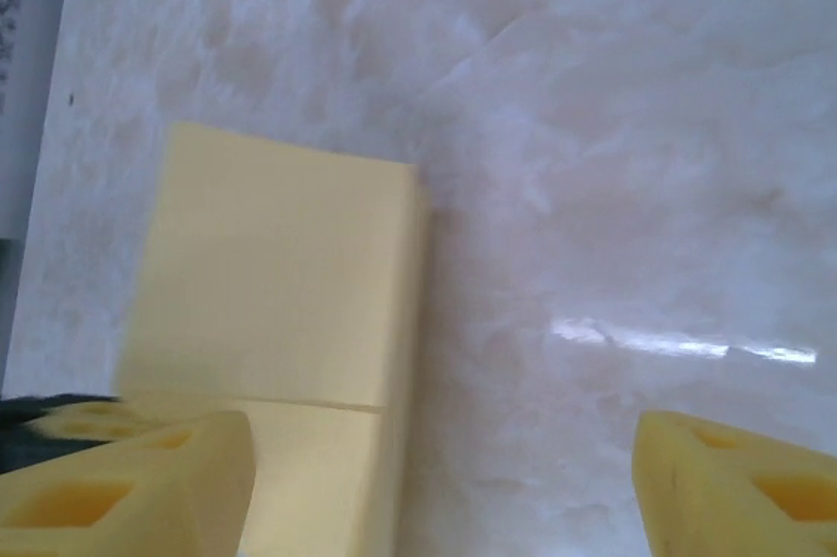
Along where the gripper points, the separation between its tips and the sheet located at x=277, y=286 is 11 cm.
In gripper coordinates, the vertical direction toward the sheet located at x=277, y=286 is down.
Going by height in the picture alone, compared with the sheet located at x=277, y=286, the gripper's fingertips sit lower.
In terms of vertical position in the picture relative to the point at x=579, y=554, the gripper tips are further up.
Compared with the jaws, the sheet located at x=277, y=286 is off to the left.
